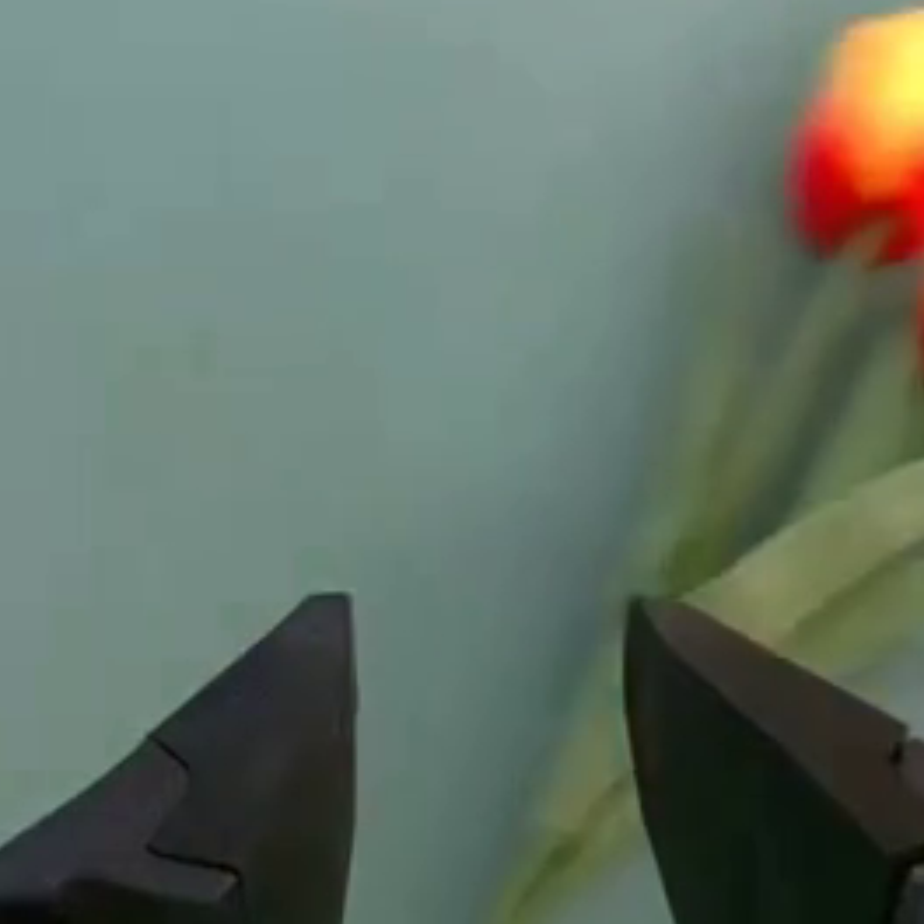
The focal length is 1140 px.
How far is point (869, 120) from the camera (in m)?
0.20
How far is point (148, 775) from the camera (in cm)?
6.8
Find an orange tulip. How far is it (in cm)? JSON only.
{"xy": [894, 155], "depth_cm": 19.4}
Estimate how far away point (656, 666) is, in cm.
9.4
